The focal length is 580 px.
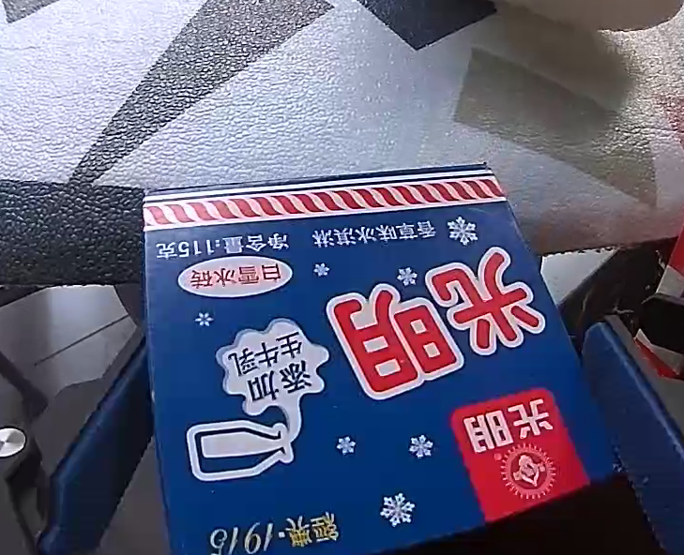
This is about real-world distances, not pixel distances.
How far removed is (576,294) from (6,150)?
73.2 cm

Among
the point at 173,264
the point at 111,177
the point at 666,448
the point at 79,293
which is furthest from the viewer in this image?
the point at 79,293

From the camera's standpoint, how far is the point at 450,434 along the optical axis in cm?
9.8

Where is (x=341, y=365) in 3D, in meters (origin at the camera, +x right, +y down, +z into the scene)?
(0.000, 0.016, 0.101)

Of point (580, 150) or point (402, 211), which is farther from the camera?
point (580, 150)

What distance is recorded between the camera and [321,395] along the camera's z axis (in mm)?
98

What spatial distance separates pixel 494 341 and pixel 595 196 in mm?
115

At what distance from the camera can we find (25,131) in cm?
18.0

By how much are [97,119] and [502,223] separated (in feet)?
0.47

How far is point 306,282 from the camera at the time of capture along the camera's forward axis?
0.11 m

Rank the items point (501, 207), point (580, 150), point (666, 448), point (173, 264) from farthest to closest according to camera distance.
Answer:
1. point (580, 150)
2. point (501, 207)
3. point (173, 264)
4. point (666, 448)

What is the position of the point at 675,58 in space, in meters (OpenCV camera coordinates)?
(0.172, -0.106, 0.245)

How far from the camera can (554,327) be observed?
0.11 m

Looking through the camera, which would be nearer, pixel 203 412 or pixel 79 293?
pixel 203 412

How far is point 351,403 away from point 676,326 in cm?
11.6

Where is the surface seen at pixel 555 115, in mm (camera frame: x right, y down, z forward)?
(85, -62, 212)

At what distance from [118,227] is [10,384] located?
458mm

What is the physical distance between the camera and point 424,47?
0.22 m

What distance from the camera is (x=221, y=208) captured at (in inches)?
4.54

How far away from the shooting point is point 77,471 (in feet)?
0.26

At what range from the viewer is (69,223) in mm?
168

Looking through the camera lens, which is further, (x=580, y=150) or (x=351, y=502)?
(x=580, y=150)

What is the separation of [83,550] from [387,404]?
0.186ft
